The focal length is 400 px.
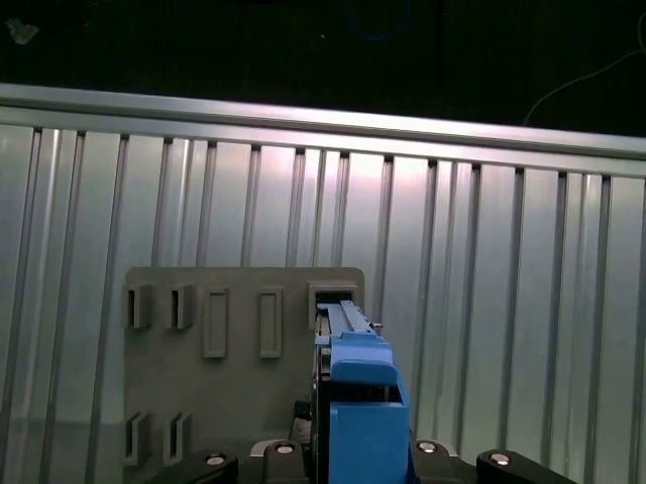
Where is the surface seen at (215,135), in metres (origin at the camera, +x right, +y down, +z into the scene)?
(-0.096, -0.099, 0.355)

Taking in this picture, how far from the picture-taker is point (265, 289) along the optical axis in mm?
336

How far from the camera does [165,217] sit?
35.3cm

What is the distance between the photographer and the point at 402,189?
357 millimetres

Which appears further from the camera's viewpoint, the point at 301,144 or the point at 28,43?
the point at 28,43

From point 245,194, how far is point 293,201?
0.042 metres

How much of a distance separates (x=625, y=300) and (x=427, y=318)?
18.1 centimetres

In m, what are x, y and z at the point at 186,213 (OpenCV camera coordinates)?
(-0.122, -0.030, 0.354)

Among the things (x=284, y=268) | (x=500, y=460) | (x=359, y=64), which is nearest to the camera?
(x=500, y=460)

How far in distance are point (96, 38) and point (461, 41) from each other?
1.099 m

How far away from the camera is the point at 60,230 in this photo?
0.351 m

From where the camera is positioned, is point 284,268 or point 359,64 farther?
point 359,64

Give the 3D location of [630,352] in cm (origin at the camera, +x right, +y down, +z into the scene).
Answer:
(27.6, 9.5, 35.5)

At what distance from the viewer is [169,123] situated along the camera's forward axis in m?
0.355

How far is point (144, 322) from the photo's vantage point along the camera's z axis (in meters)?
0.331

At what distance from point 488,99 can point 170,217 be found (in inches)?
43.85

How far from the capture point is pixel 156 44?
1188mm

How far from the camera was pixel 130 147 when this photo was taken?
13.97 inches

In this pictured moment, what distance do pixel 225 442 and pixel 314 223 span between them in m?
0.204

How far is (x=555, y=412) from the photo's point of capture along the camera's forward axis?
351 millimetres

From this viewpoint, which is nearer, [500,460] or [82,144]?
[500,460]

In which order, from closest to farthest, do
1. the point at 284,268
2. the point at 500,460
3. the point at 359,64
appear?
the point at 500,460, the point at 284,268, the point at 359,64

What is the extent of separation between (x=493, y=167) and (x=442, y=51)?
991 mm
